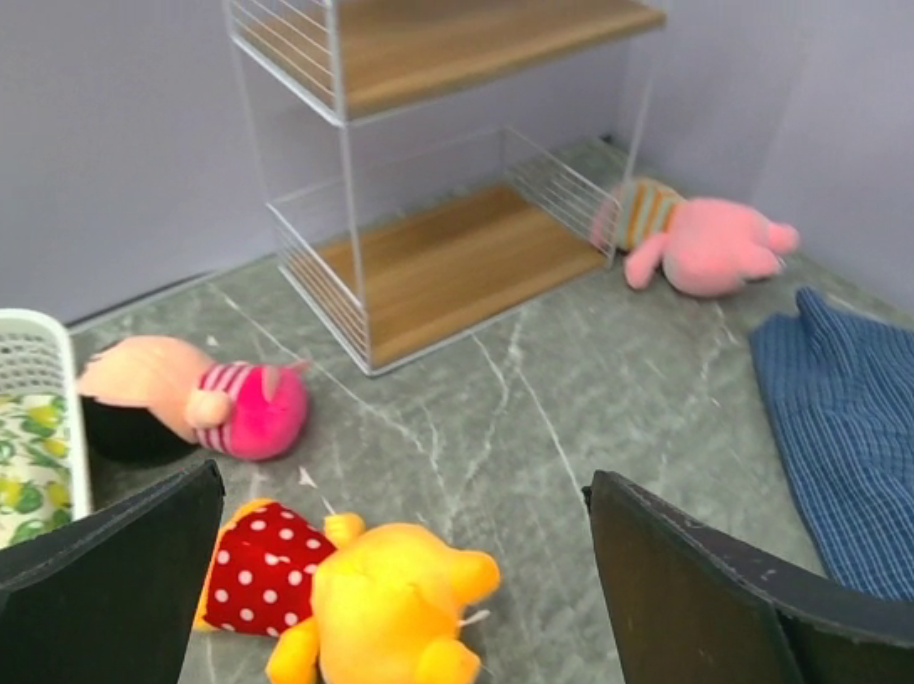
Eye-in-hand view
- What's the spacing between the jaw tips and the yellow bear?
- about 24.9 centimetres
